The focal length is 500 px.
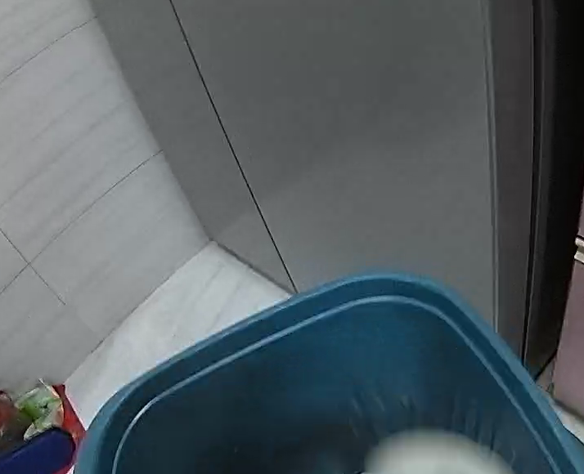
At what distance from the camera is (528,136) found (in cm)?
48.4

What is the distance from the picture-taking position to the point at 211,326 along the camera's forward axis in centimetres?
119.4

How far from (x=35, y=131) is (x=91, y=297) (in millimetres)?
472

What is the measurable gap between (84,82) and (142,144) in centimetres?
22.7

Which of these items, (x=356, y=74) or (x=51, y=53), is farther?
(x=51, y=53)

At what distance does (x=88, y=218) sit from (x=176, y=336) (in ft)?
1.215

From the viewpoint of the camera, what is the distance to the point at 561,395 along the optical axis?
26.83 inches

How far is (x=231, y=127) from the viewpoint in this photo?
85.8cm

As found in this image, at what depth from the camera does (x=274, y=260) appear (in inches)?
44.26

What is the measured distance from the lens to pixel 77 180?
43.65 inches

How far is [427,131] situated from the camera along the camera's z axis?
20.32 inches

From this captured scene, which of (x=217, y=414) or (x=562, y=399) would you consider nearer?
(x=217, y=414)

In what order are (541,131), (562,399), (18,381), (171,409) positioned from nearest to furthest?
(171,409), (541,131), (562,399), (18,381)

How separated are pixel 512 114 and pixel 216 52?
45.7 centimetres

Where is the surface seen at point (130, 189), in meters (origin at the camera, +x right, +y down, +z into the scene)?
(-0.402, -0.135, 1.206)

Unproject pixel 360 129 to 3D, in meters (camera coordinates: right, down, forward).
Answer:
(0.077, -0.133, 0.601)

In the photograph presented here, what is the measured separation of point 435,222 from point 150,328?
911mm

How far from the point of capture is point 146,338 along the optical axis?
1.263 meters

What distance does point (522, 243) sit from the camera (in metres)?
0.561

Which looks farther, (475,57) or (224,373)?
(475,57)

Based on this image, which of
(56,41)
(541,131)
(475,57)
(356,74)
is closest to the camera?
(475,57)

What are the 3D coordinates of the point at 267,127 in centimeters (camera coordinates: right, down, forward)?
(-4.2, -17.1, 76.5)

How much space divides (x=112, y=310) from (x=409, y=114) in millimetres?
1053
